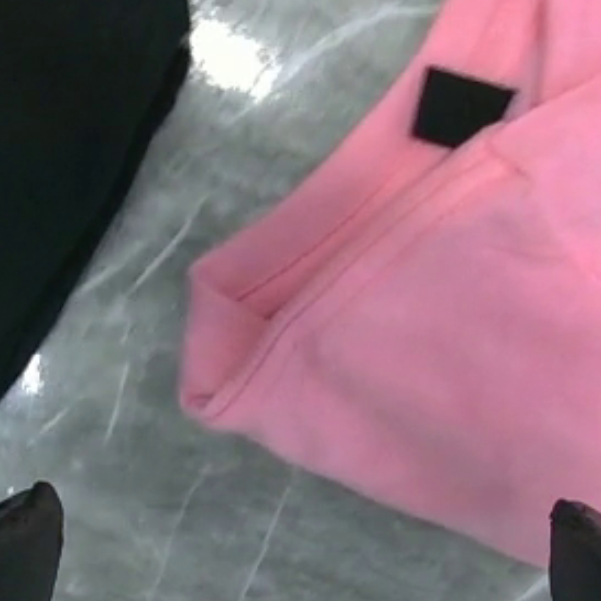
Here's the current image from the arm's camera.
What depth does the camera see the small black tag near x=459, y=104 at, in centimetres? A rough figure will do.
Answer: Estimated at 19 centimetres.
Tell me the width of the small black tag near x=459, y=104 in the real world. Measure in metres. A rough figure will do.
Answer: My estimate is 0.02 metres.
